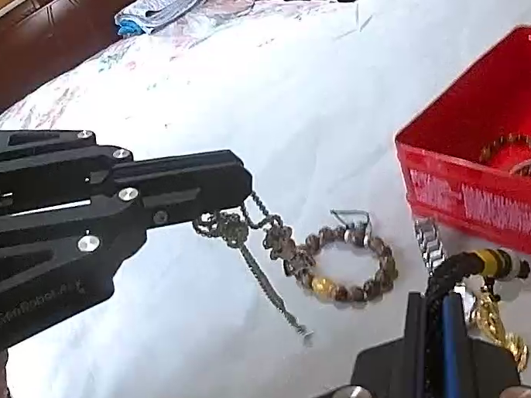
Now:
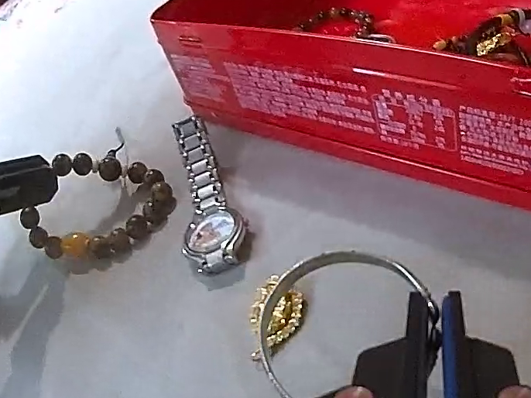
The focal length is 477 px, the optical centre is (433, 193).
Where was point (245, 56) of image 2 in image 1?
[477, 184]
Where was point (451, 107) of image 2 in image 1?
out of view
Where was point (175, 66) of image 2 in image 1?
[411, 178]
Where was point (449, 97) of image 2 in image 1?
out of view
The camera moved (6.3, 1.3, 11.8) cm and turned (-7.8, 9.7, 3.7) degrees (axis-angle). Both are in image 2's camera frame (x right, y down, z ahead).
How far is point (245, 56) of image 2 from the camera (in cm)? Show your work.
In image 1: (477, 184)
Lens distortion: too large to triangulate
Estimated depth: about 19.3 cm
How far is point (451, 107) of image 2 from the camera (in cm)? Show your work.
In image 1: out of view, so can't triangulate
Estimated depth: about 16.9 cm
